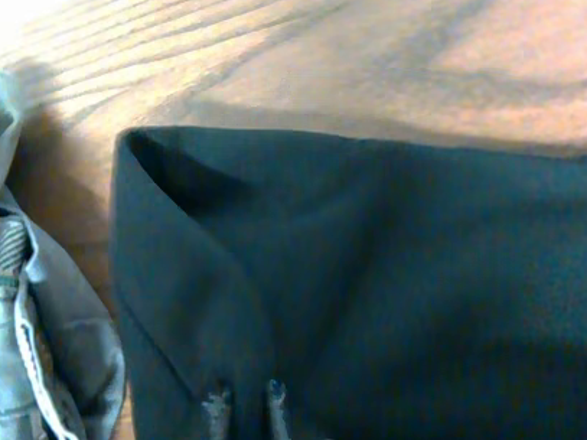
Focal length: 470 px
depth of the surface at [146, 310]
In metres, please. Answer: 0.164
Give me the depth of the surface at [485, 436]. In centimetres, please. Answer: 14.1
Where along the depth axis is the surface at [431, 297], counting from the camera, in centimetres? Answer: 15.1
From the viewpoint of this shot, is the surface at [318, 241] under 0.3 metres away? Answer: yes
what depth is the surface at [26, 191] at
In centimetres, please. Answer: 20.3
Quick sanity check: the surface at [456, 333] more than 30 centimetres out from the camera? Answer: no
